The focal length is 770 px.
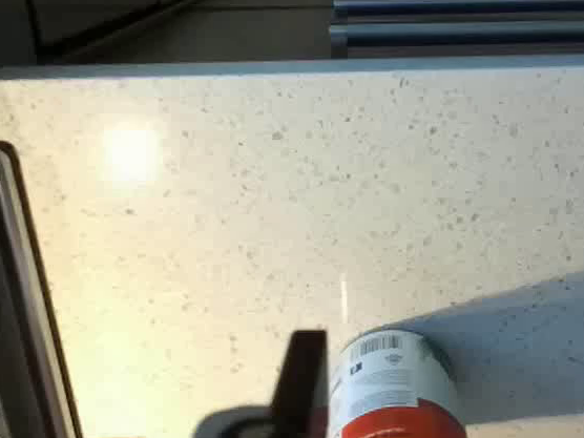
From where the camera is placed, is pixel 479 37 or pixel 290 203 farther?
pixel 479 37

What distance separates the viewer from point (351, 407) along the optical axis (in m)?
0.376

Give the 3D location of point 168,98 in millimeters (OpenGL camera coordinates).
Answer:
(-59, 58, -393)

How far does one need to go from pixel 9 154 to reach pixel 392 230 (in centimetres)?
19.7

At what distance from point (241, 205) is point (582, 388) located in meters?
0.227

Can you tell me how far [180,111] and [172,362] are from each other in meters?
0.146

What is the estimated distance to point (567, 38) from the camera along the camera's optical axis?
0.448m

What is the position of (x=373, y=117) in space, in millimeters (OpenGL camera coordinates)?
(41, 51, -388)

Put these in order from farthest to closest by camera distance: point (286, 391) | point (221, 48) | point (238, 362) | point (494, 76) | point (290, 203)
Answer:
point (221, 48) > point (238, 362) > point (290, 203) > point (494, 76) > point (286, 391)

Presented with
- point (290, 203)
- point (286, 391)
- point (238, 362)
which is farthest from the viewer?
point (238, 362)

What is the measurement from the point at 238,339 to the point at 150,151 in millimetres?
115

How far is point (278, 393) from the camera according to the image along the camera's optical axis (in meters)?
0.129

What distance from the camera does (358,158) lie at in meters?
0.396

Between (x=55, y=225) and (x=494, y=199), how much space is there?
0.230 meters

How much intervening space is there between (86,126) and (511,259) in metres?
0.230

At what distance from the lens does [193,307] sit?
0.434 m

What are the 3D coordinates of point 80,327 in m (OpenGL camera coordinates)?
(-0.117, -0.061, -0.443)

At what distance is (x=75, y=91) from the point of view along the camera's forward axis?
1.297 feet

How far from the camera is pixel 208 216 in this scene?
414 mm

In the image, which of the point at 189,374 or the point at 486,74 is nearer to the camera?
the point at 486,74

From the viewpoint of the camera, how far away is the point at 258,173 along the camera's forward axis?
403 millimetres

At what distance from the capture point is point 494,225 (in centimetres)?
40.4
